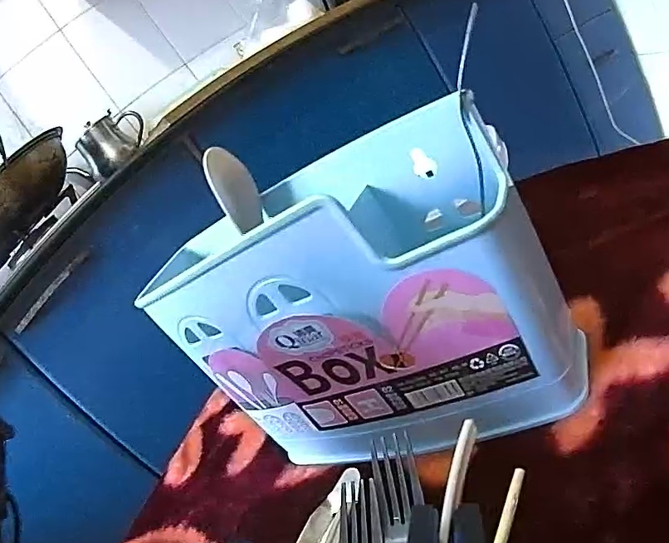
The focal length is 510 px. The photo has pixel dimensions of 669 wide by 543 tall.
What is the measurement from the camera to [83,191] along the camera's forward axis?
110.5cm

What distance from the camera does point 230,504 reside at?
0.30 metres

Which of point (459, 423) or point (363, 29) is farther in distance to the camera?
point (363, 29)

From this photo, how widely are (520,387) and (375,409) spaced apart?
72mm

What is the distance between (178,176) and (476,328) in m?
0.63

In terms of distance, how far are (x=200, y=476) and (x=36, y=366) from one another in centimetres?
43.9

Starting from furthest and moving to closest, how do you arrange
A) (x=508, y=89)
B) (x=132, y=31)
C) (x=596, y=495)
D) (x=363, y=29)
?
(x=132, y=31) → (x=508, y=89) → (x=363, y=29) → (x=596, y=495)

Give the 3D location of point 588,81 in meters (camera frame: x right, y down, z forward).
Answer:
(0.624, -0.537, 1.161)

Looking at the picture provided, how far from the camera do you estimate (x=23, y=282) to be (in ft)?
2.06

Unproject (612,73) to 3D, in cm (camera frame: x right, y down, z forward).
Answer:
(72.9, -60.6, 120.9)

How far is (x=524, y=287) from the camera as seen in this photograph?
188 millimetres

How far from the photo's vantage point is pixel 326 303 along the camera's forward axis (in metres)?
0.21

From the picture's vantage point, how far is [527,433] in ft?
0.70

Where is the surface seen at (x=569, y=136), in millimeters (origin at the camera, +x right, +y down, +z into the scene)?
(555, -361, 1140)

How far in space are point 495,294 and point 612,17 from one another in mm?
1458

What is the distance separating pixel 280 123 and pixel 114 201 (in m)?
0.28

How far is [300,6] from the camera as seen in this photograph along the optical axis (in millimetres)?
1029

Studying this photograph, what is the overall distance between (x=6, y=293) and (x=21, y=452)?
0.757 ft

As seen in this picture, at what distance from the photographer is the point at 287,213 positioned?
189mm

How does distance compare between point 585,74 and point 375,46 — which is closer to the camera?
point 375,46

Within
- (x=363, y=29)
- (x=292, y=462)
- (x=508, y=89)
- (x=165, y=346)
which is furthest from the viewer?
(x=508, y=89)

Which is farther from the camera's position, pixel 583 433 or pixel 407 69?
pixel 407 69

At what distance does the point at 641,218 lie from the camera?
0.958 feet
